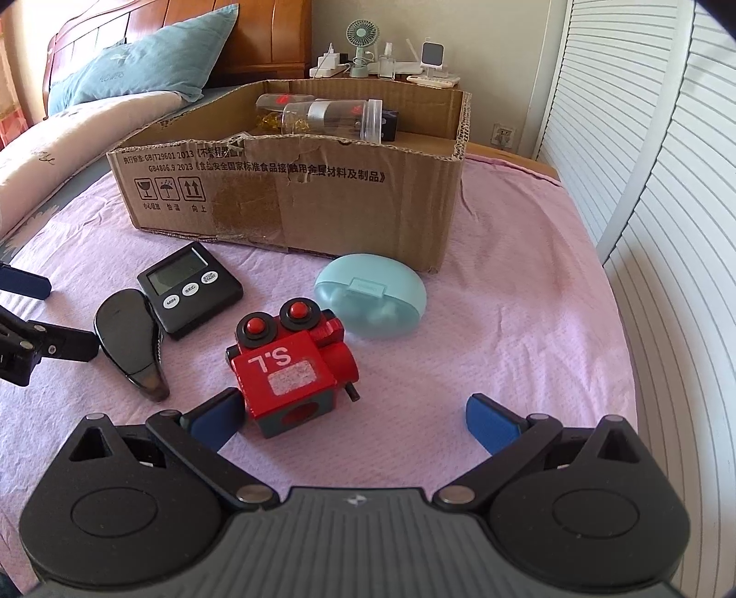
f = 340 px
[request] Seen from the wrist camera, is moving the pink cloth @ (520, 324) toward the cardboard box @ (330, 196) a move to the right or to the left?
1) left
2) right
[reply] 1)
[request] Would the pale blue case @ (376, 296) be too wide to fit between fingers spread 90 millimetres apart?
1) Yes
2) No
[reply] 2)
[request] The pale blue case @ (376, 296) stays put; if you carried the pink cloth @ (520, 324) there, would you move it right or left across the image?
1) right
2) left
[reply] 2)
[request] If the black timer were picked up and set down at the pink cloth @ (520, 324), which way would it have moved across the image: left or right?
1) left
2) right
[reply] 2)
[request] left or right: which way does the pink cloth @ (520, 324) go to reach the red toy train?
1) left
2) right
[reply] 1)
